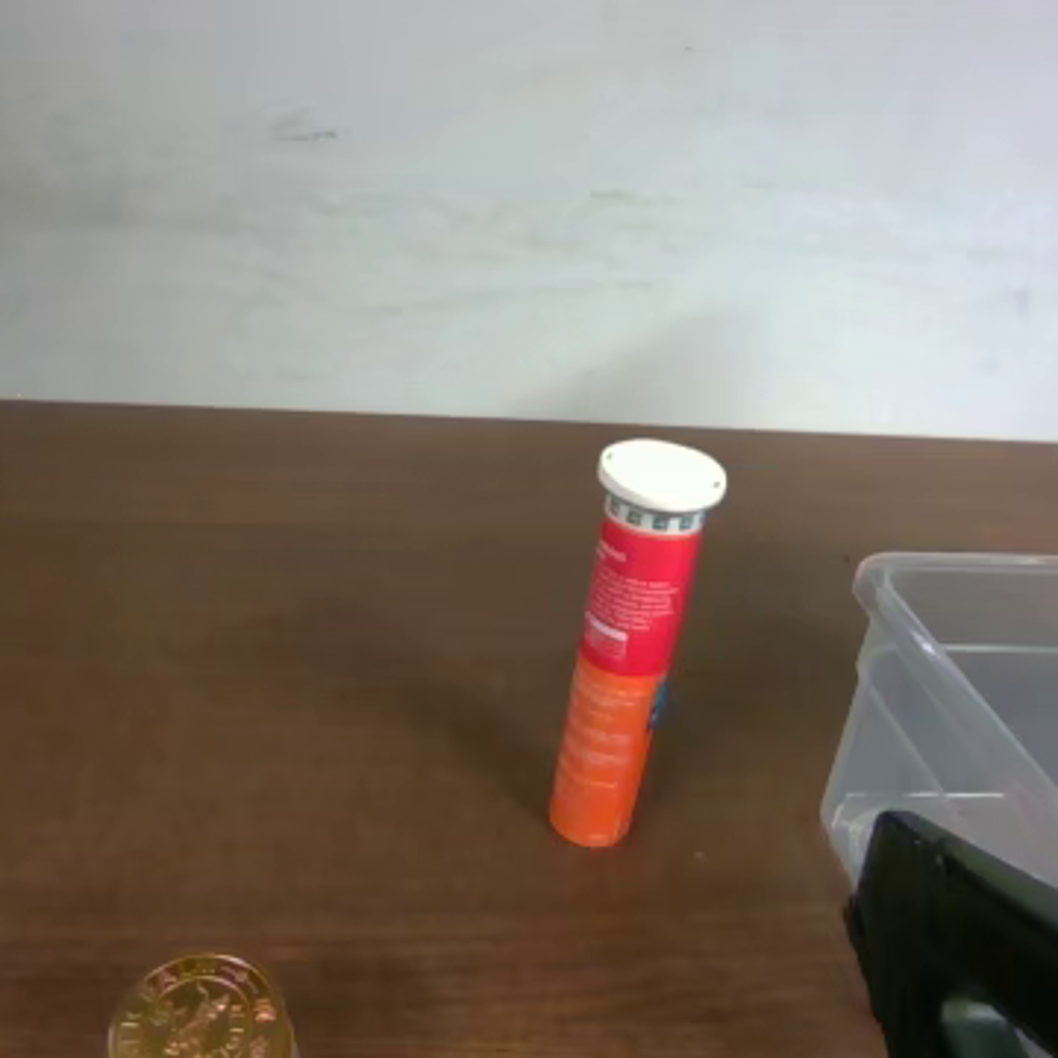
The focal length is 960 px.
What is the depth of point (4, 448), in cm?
56.1
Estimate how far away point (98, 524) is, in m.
0.489
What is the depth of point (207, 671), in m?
0.391
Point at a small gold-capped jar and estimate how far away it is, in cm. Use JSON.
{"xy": [204, 1012], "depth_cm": 20.6}
